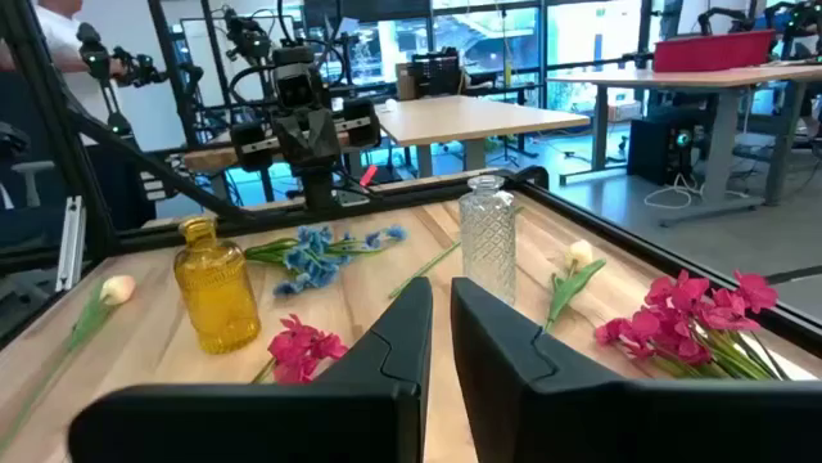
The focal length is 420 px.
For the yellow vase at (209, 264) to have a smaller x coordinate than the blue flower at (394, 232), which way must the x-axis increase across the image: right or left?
Right.
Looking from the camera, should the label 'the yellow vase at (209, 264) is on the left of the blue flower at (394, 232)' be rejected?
No.
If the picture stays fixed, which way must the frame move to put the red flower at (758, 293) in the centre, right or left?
Right.
